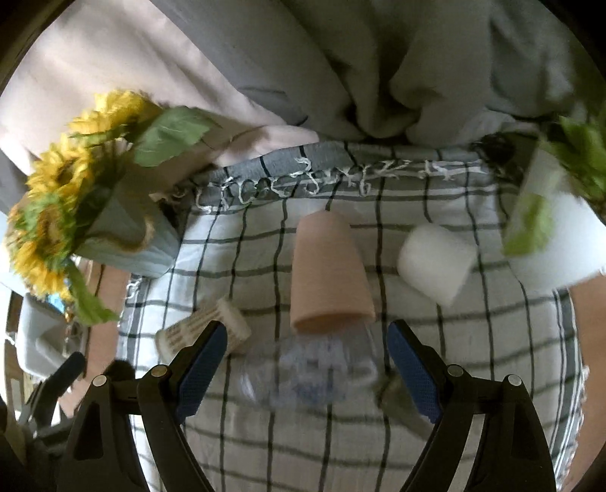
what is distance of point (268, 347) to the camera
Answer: approx. 18.4cm
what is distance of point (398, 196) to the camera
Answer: approx. 27.1cm
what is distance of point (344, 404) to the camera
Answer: approx. 19.0cm
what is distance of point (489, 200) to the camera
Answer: approx. 23.0cm
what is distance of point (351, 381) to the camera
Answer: approx. 14.7cm
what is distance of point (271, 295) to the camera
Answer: approx. 26.1cm
